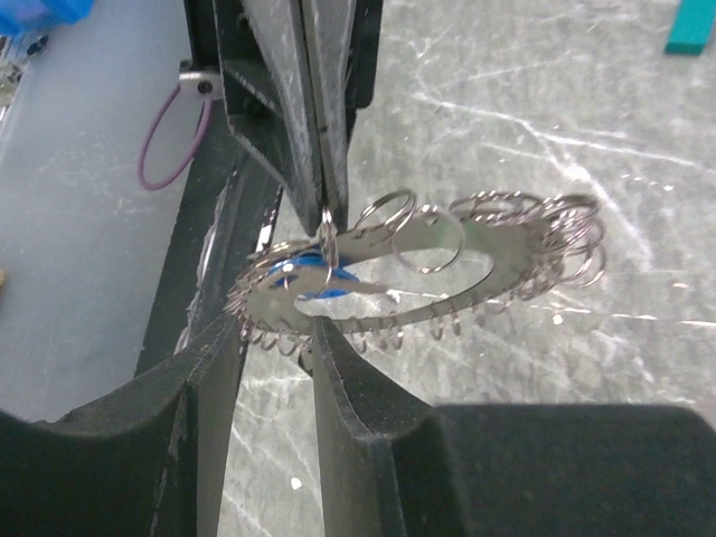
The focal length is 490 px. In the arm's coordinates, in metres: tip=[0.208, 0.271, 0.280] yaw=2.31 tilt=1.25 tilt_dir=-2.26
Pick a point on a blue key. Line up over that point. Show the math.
Blue key: pixel (305, 262)
Where the gripper would land: (419, 399)
Error right in the image ≈ 0.010 m (measured parallel to the ground, though from here the point appears left of the landing spot)
Error up in the image ≈ 0.021 m
Image right, in the arm's axes = (cos(yaw), sin(yaw)) = (cos(2.31), sin(2.31)) = (-0.674, 0.739)
Image up, in the arm's axes = (-sin(yaw), cos(yaw)) = (-0.739, -0.674)
Move = error right · image right + error up · image up = 0.010 · (-0.674, 0.739) + 0.021 · (-0.739, -0.674) = (-0.022, -0.007) m
Goal = tip + move = (0.208, 0.271) + (-0.022, -0.007) = (0.186, 0.264) m
Distance to move = √((-0.022)² + (-0.007)²) = 0.023 m
Lined up before the move (within 0.02 m)? 0.023 ≥ 0.02, so no
